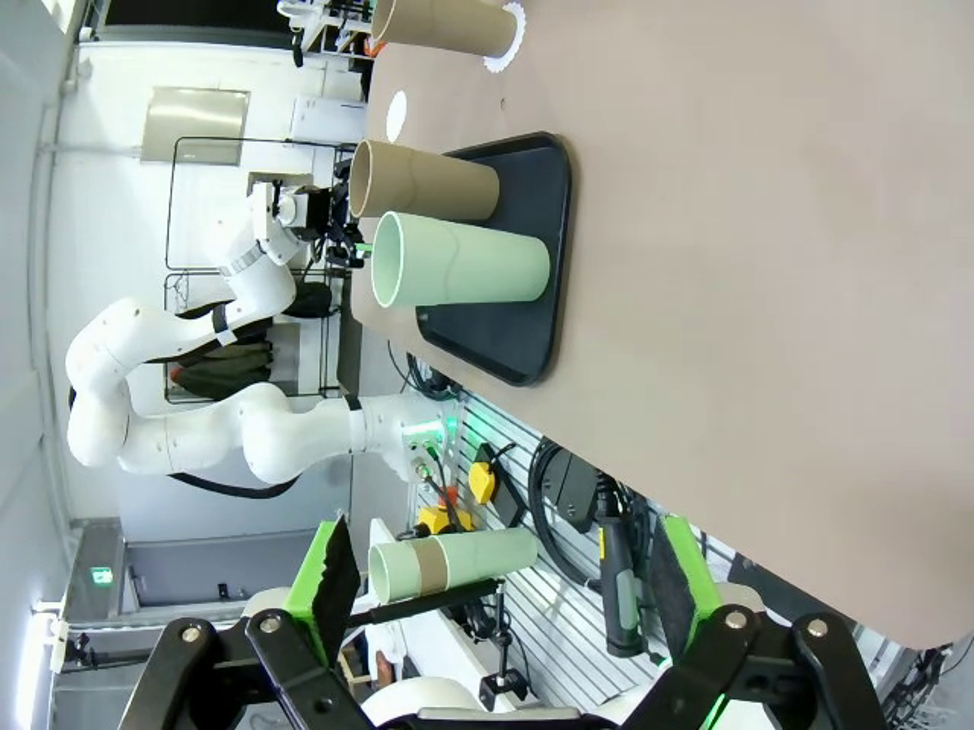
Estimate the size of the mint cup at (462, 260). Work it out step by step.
Actual size ≈ 17.3 cm
Opposite edges: (372, 260), (548, 260)
Size in pixels = 548 - 372 = 176 px
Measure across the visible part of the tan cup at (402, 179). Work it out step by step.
Actual size ≈ 17.0 cm
Opposite edges: (350, 178), (498, 182)
Size in pixels = sqrt((498 - 350)^2 + (182 - 178)^2) = 148 px
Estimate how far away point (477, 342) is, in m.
0.671
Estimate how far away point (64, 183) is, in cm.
307.3
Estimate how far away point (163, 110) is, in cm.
328.2
